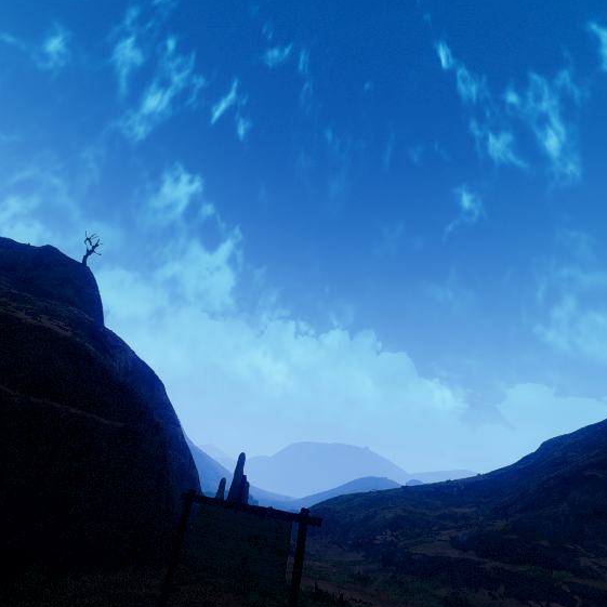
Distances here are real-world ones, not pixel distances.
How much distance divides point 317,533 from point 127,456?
1113 inches

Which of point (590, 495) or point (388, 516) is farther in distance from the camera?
point (388, 516)

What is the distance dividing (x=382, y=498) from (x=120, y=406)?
37.2 m

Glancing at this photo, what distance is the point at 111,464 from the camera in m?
11.1

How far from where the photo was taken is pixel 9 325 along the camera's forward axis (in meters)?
12.4

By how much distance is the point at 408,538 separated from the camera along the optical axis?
2674cm

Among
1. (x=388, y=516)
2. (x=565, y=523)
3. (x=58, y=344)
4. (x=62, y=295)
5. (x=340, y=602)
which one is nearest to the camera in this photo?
(x=340, y=602)

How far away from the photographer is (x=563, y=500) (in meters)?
22.5

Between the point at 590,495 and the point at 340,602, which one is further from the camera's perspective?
the point at 590,495

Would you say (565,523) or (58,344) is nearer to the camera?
(58,344)

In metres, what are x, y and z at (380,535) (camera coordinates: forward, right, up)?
(28.91, 6.09, -18.56)

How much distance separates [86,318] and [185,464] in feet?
48.5

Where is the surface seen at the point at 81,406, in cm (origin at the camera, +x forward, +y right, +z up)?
(1247, -807, -371)

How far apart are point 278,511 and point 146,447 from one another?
800 centimetres

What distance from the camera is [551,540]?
19820 millimetres

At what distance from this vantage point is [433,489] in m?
41.5

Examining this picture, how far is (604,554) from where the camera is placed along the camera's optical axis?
17.9 meters

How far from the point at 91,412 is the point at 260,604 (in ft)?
27.2

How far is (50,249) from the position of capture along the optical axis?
3468cm

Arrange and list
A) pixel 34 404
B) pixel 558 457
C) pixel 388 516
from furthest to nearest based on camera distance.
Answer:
1. pixel 558 457
2. pixel 388 516
3. pixel 34 404

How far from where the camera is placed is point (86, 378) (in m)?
13.6

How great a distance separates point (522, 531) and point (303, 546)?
21.3 meters

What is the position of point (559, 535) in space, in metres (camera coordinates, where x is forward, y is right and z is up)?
(20.04, 14.01, -12.65)
